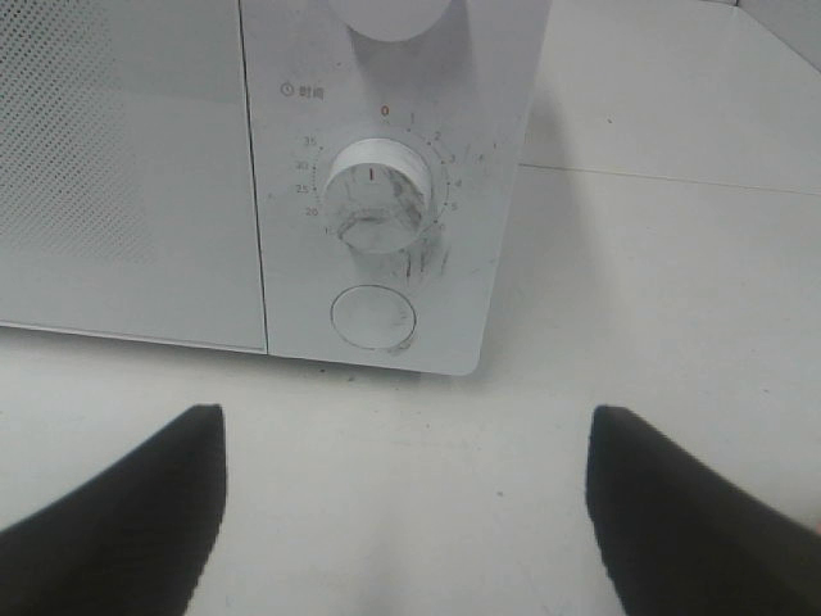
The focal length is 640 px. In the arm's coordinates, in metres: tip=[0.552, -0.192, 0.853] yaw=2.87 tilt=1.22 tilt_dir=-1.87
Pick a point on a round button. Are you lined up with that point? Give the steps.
Round button: pixel (373, 317)
Where the gripper would land if lowered vertically: below the picture
Gap right in the picture ≈ -0.005 m
Gap up in the picture ≈ 0.122 m
Picture right, in the arm's axes = (cos(yaw), sin(yaw)) = (cos(2.87), sin(2.87)) = (-0.963, 0.268)
Picture up, in the arm's axes = (-sin(yaw), cos(yaw)) = (-0.268, -0.963)
Move = gap right × picture right + gap up × picture up = -0.005 × (-0.963, 0.268) + 0.122 × (-0.268, -0.963) = (-0.028, -0.119) m
Target = tip + move = (0.552, -0.192) + (-0.028, -0.119) = (0.524, -0.311) m
Length of the move = √((-0.028)² + (-0.119)²) = 0.122 m
Lined up (within 0.02 m)? 0.122 ≥ 0.02, so no
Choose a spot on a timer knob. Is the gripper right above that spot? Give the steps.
Timer knob: pixel (376, 191)
Where the gripper would land if lowered vertically: below the picture
Gap right in the picture ≈ -0.009 m
Gap up in the picture ≈ 0.110 m
Picture right, in the arm's axes = (cos(yaw), sin(yaw)) = (cos(2.87), sin(2.87)) = (-0.963, 0.268)
Picture up, in the arm's axes = (-sin(yaw), cos(yaw)) = (-0.268, -0.963)
Move = gap right × picture right + gap up × picture up = -0.009 × (-0.963, 0.268) + 0.110 × (-0.268, -0.963) = (-0.021, -0.108) m
Target = tip + move = (0.552, -0.192) + (-0.021, -0.108) = (0.531, -0.300) m
Length of the move = √((-0.021)² + (-0.108)²) = 0.110 m
Lined up (within 0.02 m)? 0.110 ≥ 0.02, so no
